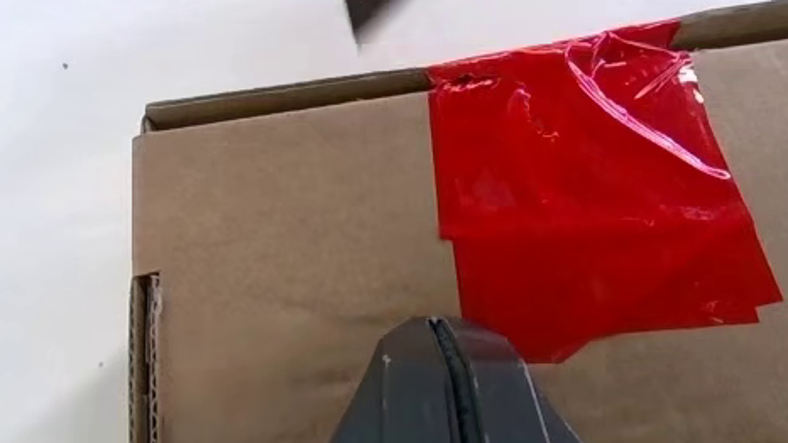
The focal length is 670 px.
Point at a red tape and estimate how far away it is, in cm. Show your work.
Pixel: (594, 215)
Endpoints: (440, 224), (727, 167)
Size in pixels = sqrt((727 - 440)**2 + (224 - 167)**2) = 293 px
Physical size ~ 4.9 cm
Depth = focal length * physical size / size in pixels = 670 * 4.9 / 293 = 11.2 cm
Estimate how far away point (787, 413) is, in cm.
9.6
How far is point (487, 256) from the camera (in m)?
0.107
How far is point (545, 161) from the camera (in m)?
0.112
